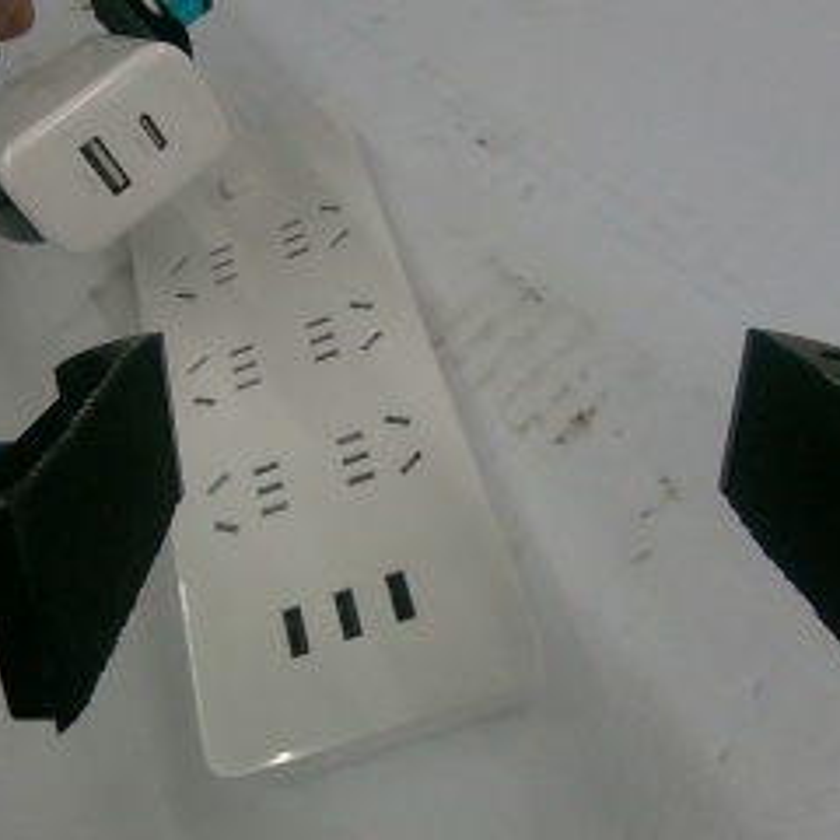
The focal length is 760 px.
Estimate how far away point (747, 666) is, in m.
0.192
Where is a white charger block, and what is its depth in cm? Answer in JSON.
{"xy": [99, 131], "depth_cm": 15.6}
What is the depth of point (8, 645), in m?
0.074
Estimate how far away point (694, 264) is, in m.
0.248
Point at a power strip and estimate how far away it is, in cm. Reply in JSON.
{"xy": [358, 621], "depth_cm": 18.8}
